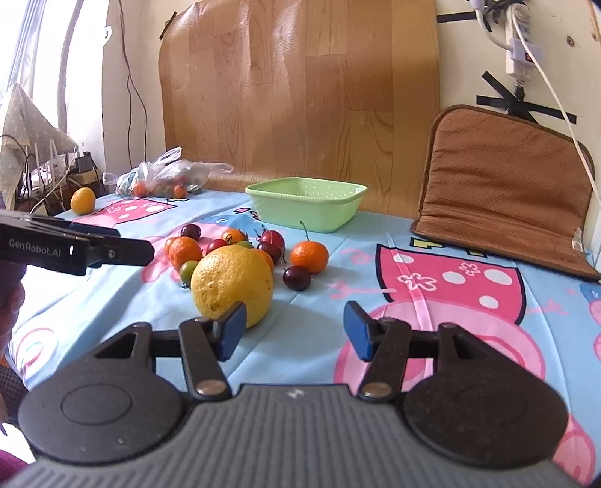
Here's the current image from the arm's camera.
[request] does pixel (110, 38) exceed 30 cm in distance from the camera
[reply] yes
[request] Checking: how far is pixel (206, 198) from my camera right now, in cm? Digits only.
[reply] 56.3
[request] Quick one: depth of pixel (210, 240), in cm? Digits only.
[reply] 35.2
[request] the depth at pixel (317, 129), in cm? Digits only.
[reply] 59.5
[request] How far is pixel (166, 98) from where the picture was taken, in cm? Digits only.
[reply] 73.3
